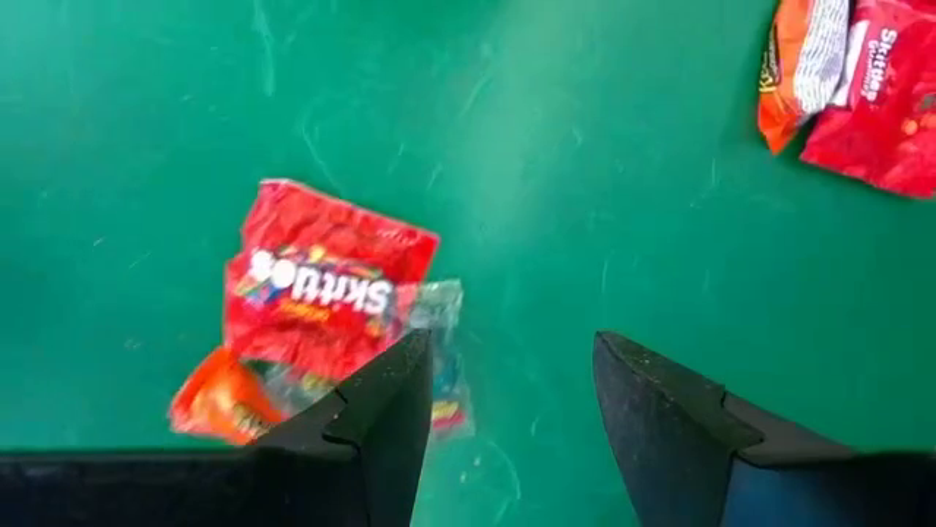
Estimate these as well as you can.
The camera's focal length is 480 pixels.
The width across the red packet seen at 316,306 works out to 76 mm.
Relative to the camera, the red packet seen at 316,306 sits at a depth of 199 mm.
